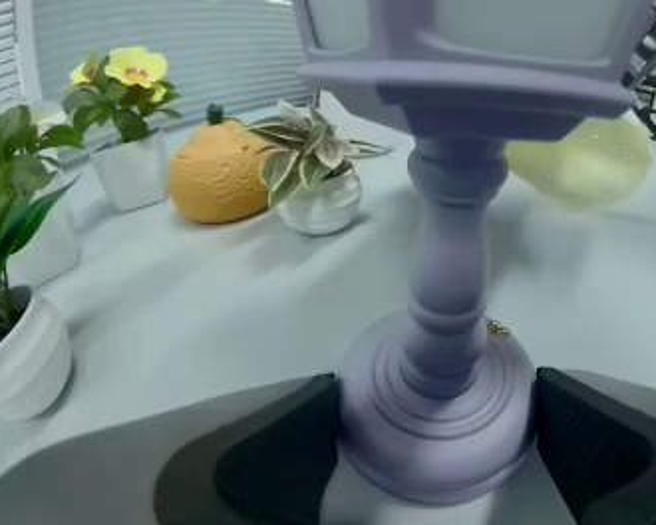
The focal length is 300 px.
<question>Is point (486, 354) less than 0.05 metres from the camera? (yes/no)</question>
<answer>No</answer>
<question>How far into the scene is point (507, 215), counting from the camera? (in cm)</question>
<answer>20.6 centimetres</answer>
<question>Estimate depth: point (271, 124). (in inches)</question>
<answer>7.4 inches</answer>
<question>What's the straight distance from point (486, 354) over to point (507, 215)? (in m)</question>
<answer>0.160 metres</answer>
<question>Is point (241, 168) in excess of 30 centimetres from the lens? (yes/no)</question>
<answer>No</answer>
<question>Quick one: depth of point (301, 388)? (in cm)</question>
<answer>8.5 centimetres</answer>
